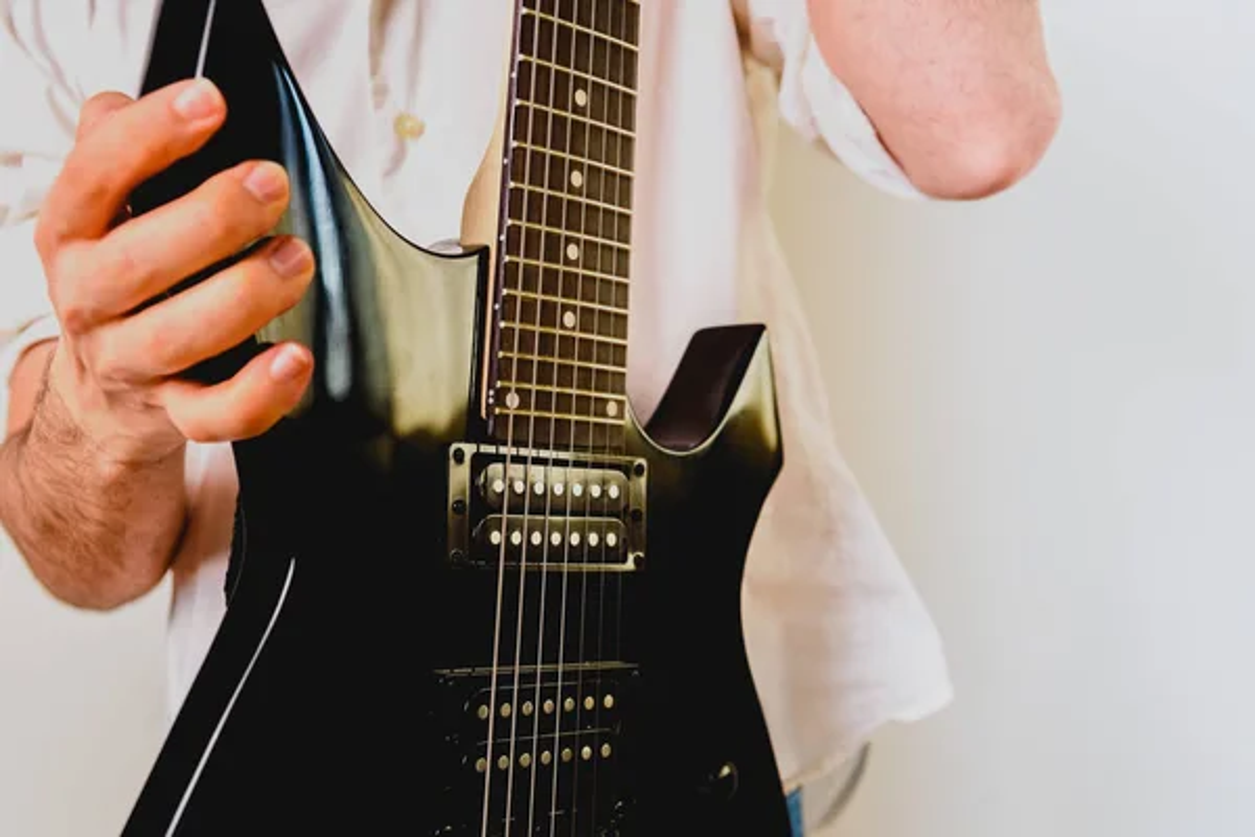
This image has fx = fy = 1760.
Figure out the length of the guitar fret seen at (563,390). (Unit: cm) Probably 6.5 cm.
